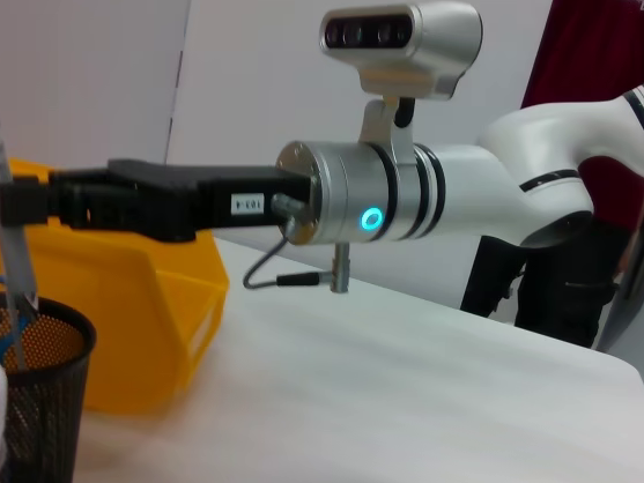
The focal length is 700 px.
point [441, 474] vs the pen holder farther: point [441, 474]
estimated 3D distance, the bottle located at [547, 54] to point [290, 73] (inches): not in frame
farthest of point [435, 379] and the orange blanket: not visible
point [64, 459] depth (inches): 13.2
